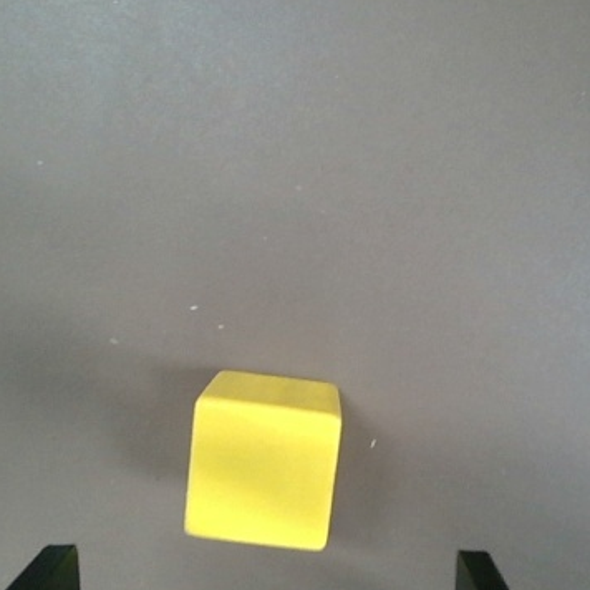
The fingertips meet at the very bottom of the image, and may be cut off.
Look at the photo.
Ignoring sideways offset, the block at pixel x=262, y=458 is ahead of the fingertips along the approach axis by 51 millimeters.
